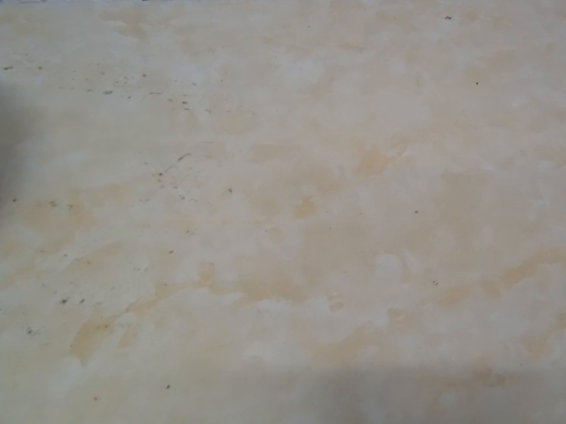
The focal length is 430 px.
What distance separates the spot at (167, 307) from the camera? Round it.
around 20 cm
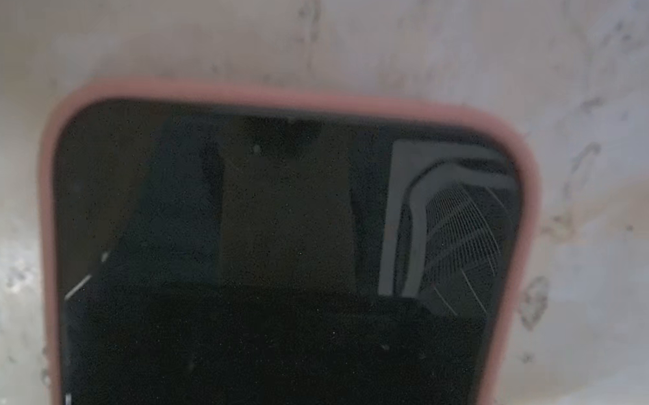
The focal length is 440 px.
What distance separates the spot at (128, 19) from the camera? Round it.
around 6 cm
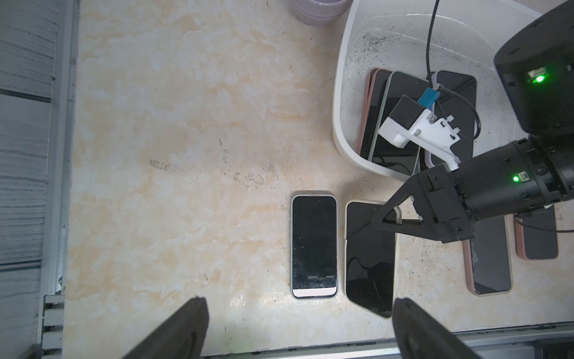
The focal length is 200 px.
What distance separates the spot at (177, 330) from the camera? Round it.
around 7 cm
